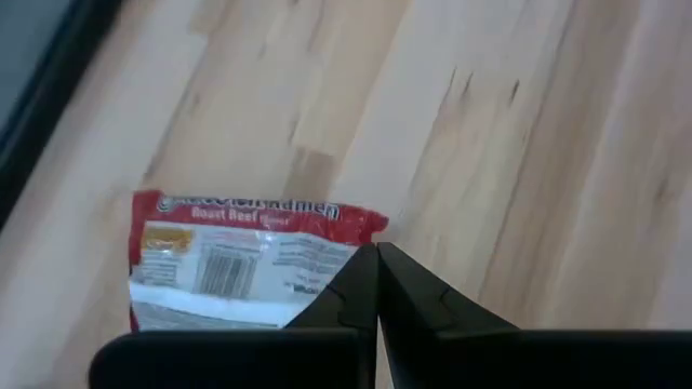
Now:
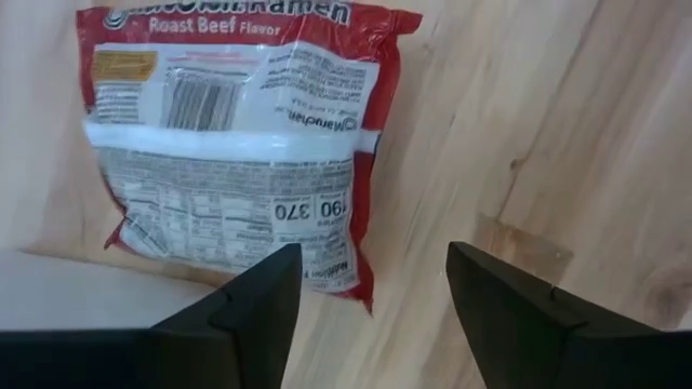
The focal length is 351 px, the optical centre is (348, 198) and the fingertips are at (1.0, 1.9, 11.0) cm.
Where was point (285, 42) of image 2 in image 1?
[293, 231]
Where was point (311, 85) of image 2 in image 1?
[311, 264]
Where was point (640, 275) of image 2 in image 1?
out of view
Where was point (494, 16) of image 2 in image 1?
[440, 211]
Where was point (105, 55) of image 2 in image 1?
[153, 229]
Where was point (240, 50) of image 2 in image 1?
[258, 233]
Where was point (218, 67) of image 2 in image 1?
[241, 245]
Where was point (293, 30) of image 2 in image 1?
[298, 223]
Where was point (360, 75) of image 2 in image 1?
[345, 254]
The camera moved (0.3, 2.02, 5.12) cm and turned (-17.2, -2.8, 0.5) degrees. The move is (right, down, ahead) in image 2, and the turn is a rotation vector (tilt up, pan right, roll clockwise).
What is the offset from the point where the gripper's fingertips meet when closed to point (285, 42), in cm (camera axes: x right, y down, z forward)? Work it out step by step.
In image 1: (293, 231)
Lens distortion: small
Corrected for the turn = (293, 231) rotated by (17.2, 2.8, -0.5) degrees = (310, 125)
Parallax in y = 125 − 42 = 83 px
Pixels from centre = 125 − 198 = -73 px
Depth = (focal length × move down − pixels from centre × move ahead) / parallax = (351 × 2.02 − (-73) × 5.12) / 83 = (709.02 − (-373.76)) / 83 = 1082.78 / 83 = 13.0 cm
Right of the camera = (x − centre x) × depth / focal length = (285 − 348) × 13.0 / 351 = -2.3 cm
Down from the camera = (y − centre y) × depth / focal length = (42 − 198) × 13.0 / 351 = -5.8 cm
Offset = (right, down, depth) − fingertips = (-2.3, -5.8, 13.0) − (1.0, 1.9, 11.0) = (-3.3, -7.7, 2.0) cm
Would closing now pinch that exact spot? no
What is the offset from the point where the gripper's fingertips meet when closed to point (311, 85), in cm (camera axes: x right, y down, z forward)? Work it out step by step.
In image 1: (311, 264)
Lens distortion: small
Corrected for the turn = (311, 264) rotated by (17.2, 2.8, -0.5) degrees = (329, 158)
Parallax in y = 158 − 85 = 73 px
Pixels from centre = 158 − 198 = -40 px
Depth = (focal length × move down − pixels from centre × move ahead) / parallax = (351 × 2.02 − (-40) × 5.12) / 73 = (709.02 − (-204.8)) / 73 = 913.82 / 73 = 12.5 cm
Right of the camera = (x − centre x) × depth / focal length = (311 − 348) × 12.5 / 351 = -1.3 cm
Down from the camera = (y − centre y) × depth / focal length = (85 − 198) × 12.5 / 351 = -4.0 cm
Offset = (right, down, depth) − fingertips = (-1.3, -4.0, 12.5) − (1.0, 1.9, 11.0) = (-2.3, -5.9, 1.5) cm
Would closing now pinch that exact spot? no
